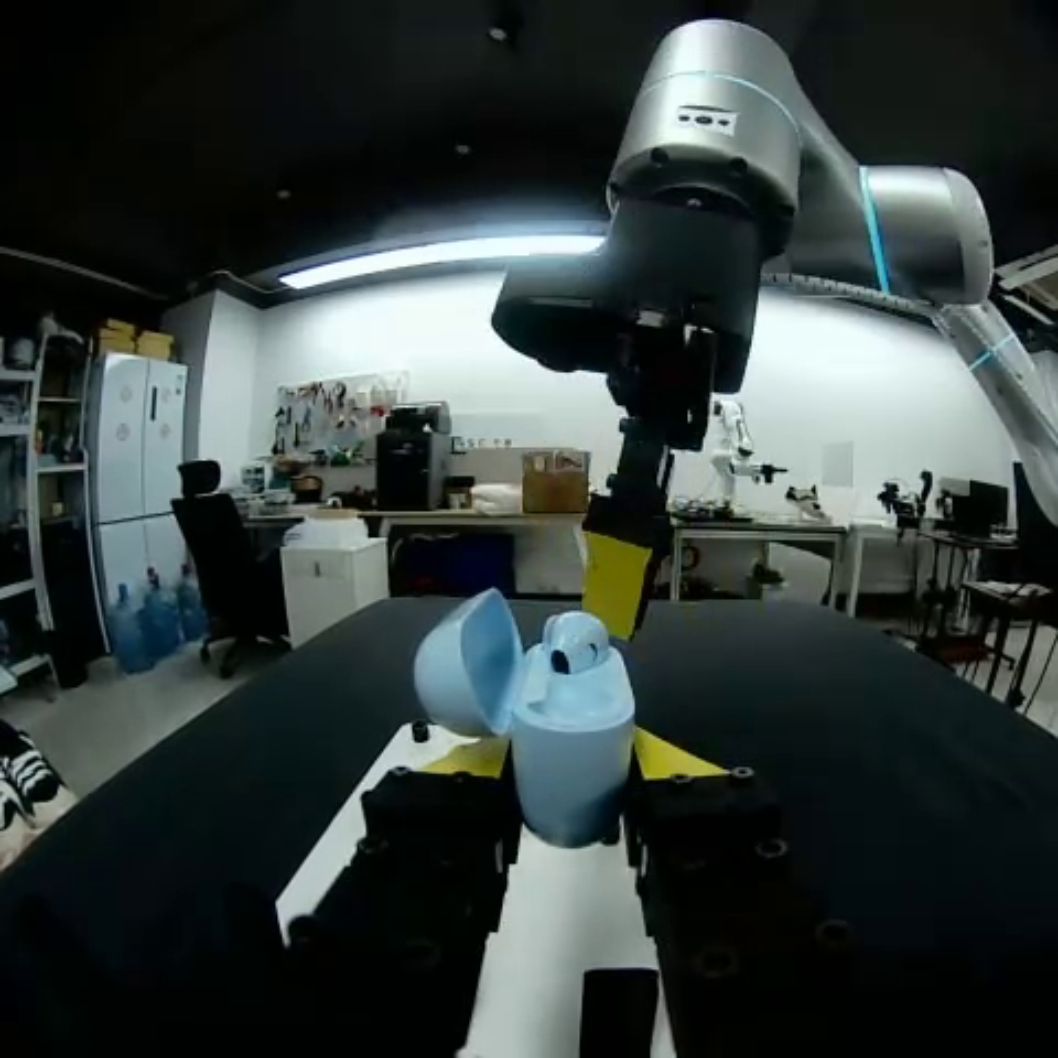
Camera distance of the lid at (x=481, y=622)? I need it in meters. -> 0.102 m.
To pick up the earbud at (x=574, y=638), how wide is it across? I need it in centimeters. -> 1.5 cm.
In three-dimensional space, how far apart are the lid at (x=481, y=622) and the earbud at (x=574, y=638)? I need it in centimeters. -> 2.1 cm.
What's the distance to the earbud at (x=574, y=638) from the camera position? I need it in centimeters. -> 10.4 cm.
